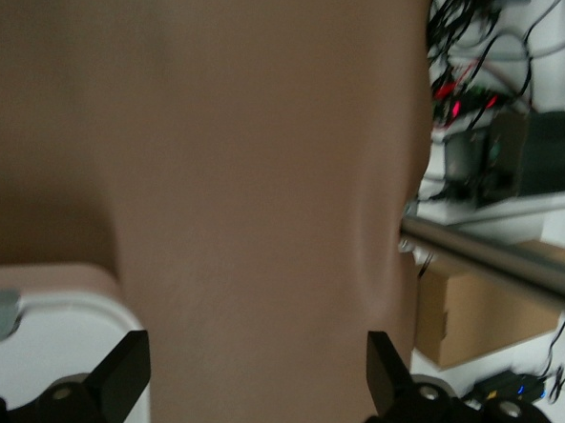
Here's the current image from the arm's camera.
Q1. So how far is the metal rail at <508, 264> from the spot at <52, 136>?
(A) 49.8 centimeters (B) 96.9 centimeters
A1. A

Q2. How far from the spot at <4, 124> is the spot at <515, 341>?
(A) 27.3 centimeters (B) 87.0 centimeters (C) 48.7 centimeters
A2. B

Q3. Going by depth from the camera, is the spot at <52, 136> the nearer one relative to the spot at <208, 343>?
(A) Yes (B) No
A3. A

